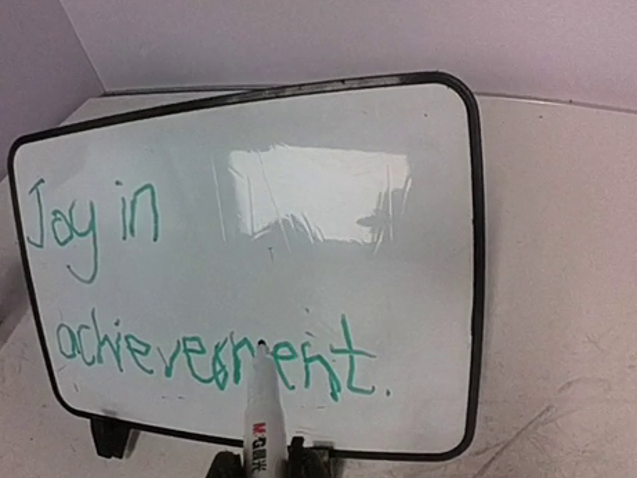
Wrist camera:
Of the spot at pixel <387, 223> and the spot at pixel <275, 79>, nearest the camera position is the spot at pixel <387, 223>.
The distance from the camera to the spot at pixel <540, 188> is 0.415 metres.
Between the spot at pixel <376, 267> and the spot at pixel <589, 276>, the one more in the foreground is the spot at pixel <376, 267>.
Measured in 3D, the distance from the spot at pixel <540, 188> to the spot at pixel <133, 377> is 0.382 metres.
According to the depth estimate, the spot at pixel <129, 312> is 0.284 metres from the camera.
